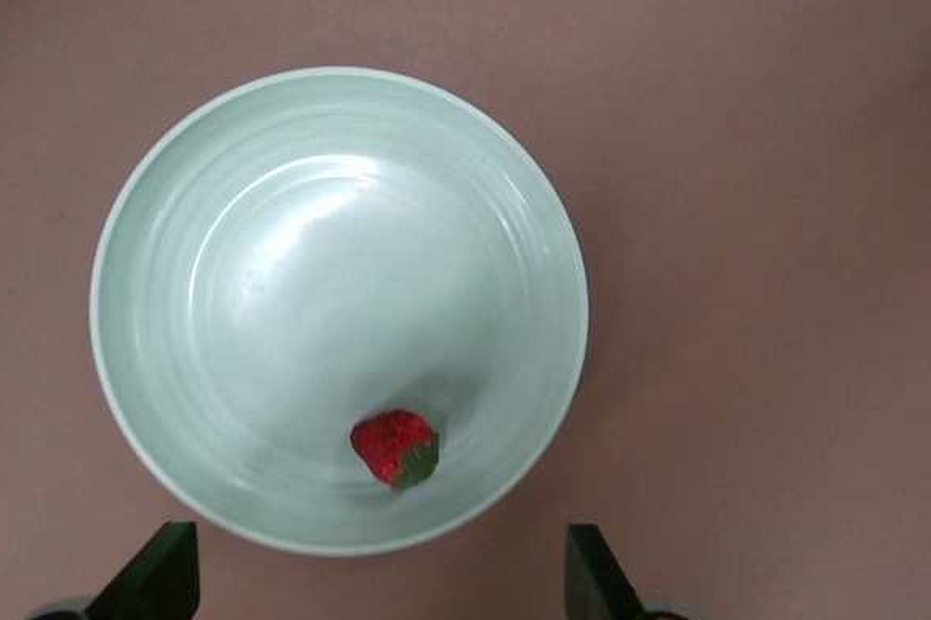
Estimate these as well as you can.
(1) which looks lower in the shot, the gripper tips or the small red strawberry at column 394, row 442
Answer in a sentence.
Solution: The gripper tips are lower in the shot.
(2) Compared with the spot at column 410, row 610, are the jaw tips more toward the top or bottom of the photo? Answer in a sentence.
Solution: The jaw tips are nearer the top of the photo than the spot at column 410, row 610.
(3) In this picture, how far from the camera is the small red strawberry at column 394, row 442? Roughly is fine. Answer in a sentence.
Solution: The z-distance from the camera to the small red strawberry at column 394, row 442 is 25 cm.
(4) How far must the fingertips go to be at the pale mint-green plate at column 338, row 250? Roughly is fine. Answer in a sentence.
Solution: The pale mint-green plate at column 338, row 250 is located 13 cm from the end effector's fingertips.
